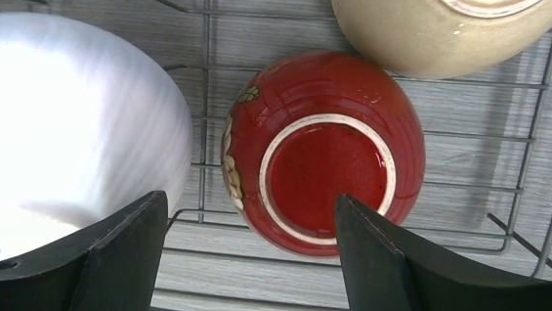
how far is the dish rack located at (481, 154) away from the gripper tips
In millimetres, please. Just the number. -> 174
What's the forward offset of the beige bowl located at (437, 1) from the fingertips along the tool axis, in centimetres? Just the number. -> 6.1
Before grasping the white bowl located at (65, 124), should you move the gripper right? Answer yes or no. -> no
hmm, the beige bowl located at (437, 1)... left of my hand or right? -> right
